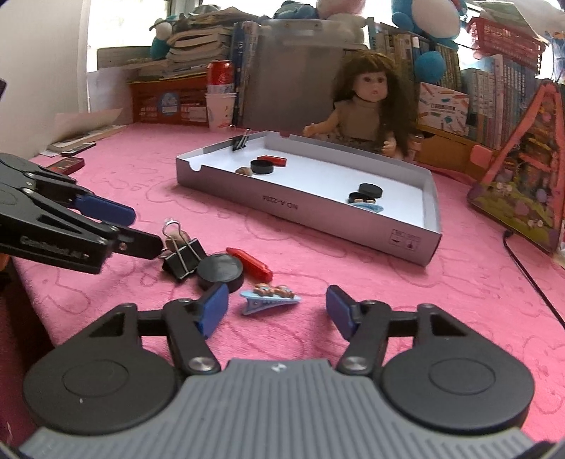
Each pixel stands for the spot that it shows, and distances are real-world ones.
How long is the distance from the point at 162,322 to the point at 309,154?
16.16 inches

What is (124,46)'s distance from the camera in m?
0.622

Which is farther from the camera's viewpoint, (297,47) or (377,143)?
(297,47)

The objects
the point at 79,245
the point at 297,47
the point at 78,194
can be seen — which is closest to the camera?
the point at 79,245

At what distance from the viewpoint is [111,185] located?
1.011 feet

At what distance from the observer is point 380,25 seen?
46.2 cm

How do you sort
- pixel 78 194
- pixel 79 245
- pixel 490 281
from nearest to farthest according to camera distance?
pixel 79 245, pixel 78 194, pixel 490 281

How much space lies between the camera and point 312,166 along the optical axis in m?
0.411

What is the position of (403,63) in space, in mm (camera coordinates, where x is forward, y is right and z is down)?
(481, 292, -379)

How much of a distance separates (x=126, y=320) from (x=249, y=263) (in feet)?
0.390

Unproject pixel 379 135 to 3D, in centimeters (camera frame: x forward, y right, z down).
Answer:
(45.6, 19.1, -17.0)

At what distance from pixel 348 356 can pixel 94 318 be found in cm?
16.2

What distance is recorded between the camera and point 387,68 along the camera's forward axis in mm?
390

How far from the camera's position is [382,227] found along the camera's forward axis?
21.5 cm

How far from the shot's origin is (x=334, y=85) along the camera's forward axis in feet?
1.543

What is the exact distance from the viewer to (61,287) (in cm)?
15.1

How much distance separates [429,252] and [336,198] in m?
0.139

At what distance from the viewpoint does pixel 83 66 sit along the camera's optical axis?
0.526m

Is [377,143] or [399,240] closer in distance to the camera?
[399,240]

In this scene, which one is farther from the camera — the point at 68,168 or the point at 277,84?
the point at 277,84

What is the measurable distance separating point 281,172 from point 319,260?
19.5 cm

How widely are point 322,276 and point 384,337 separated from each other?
0.413 feet

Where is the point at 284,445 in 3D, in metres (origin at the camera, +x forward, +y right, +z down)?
(0.034, 0.001, 0.038)
